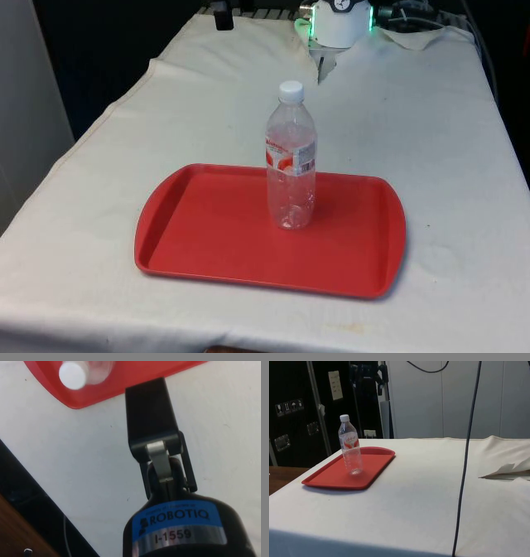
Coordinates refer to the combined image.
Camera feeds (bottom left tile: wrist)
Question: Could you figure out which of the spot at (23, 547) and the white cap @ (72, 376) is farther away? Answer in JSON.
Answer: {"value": "spot at (23, 547)"}

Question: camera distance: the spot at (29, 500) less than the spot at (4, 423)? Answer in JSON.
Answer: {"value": false}

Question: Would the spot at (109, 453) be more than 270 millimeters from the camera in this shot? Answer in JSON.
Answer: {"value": true}

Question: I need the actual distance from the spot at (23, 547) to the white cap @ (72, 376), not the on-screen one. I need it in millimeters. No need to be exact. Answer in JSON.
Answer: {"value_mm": 923}

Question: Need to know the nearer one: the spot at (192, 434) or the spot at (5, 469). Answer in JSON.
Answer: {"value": "spot at (192, 434)"}

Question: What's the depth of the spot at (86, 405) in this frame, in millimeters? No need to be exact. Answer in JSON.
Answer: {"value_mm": 536}

